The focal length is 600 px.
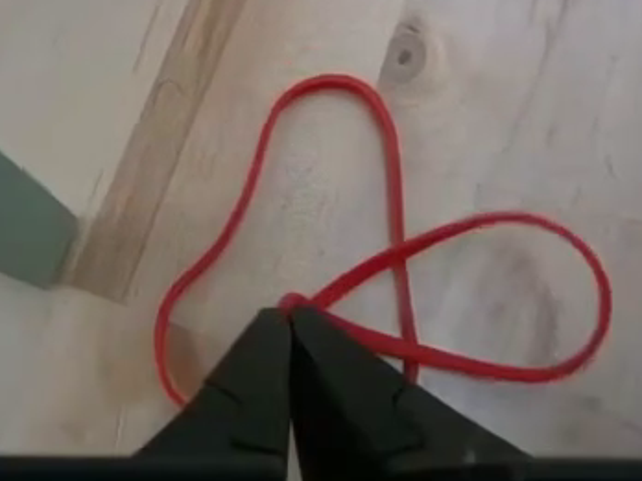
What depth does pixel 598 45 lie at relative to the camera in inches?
5.17

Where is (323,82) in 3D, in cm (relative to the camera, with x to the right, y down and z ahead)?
(0.0, -3.3, 12.5)

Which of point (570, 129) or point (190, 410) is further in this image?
point (570, 129)

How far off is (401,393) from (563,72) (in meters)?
0.086

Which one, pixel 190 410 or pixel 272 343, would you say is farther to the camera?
pixel 272 343

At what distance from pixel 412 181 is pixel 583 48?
1.83 inches

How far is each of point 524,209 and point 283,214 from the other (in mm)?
47

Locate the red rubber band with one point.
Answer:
(379, 257)

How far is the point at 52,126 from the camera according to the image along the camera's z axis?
120mm

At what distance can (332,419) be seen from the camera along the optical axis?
0.076 metres

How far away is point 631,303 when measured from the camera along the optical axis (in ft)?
0.393

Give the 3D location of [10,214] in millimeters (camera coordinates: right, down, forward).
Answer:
(-45, -4, 82)

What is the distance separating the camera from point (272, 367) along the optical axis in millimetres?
79

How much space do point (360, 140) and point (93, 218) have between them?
5.7cm

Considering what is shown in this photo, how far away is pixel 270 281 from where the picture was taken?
0.380ft

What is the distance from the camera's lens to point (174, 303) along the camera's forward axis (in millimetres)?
114

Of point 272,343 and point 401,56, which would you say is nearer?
point 272,343

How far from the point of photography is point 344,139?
0.404ft
